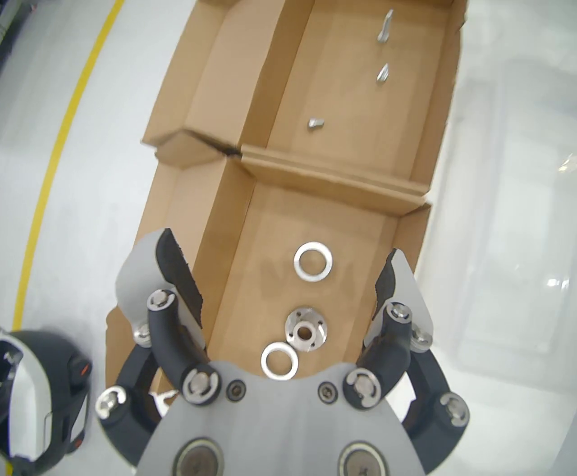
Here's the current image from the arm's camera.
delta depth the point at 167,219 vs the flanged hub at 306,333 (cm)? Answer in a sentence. The depth of the point at 167,219 exceeds that of the flanged hub at 306,333 by 10.4 cm.
